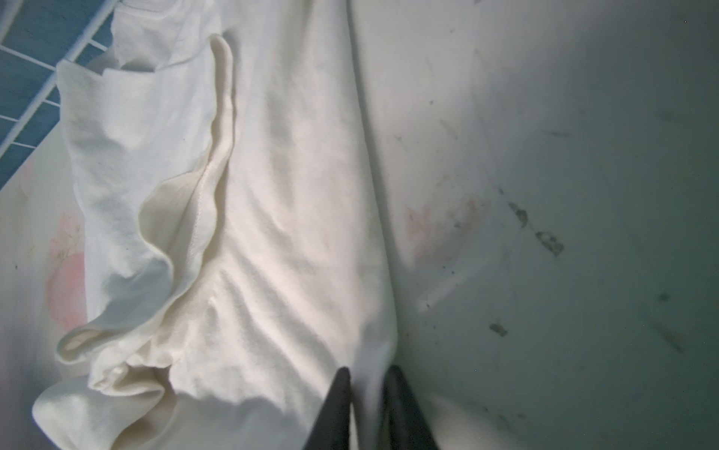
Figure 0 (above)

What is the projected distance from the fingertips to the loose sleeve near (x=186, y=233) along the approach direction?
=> 63 mm
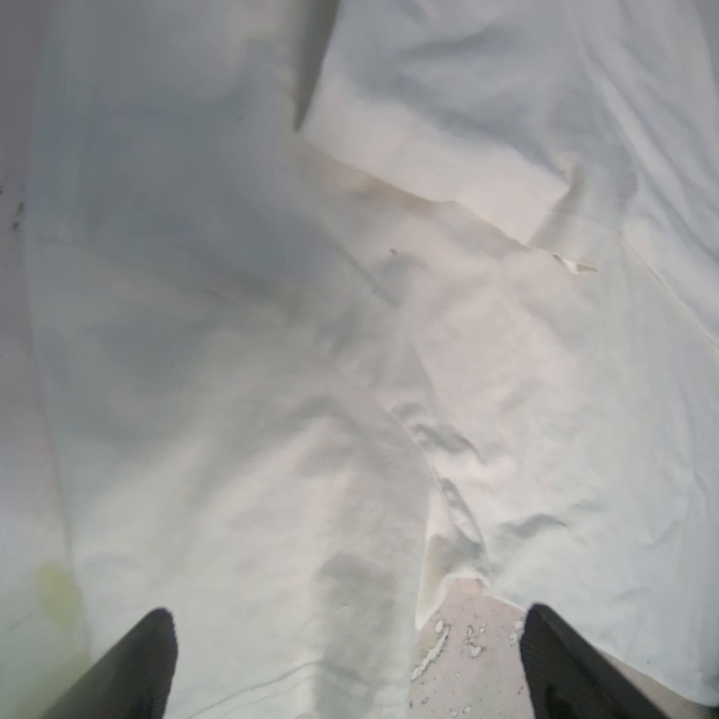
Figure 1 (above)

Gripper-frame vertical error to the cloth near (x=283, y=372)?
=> up 20 mm
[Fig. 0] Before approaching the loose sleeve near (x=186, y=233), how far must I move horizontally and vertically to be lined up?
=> left 96 mm and up 25 mm
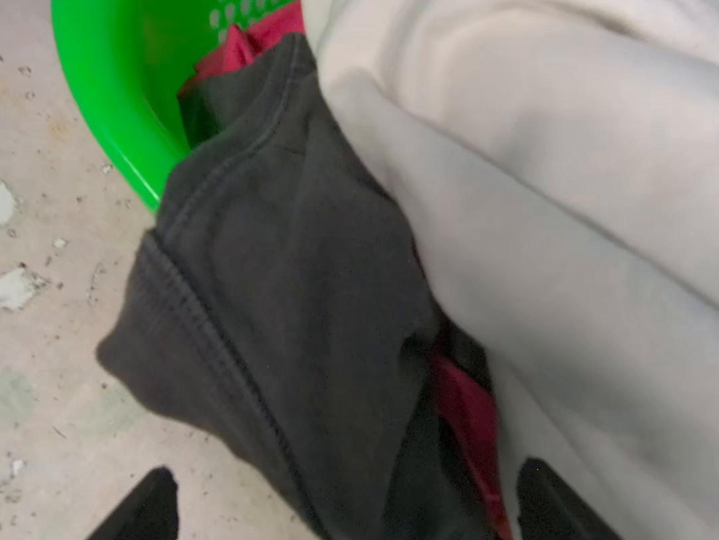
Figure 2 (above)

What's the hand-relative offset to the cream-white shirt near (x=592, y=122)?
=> right 57 mm, up 62 mm and forward 37 mm
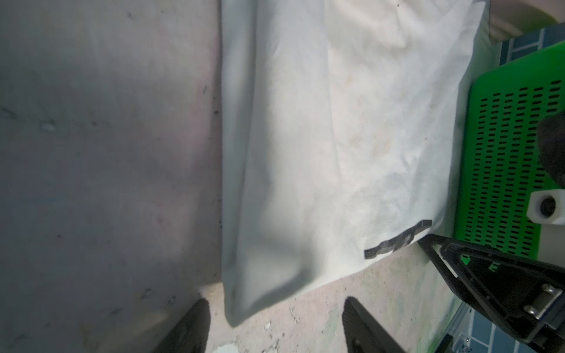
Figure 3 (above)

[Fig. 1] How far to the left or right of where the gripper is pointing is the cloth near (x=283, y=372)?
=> left 24 mm
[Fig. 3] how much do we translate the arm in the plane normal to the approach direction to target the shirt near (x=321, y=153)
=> right 25 mm and up 59 mm
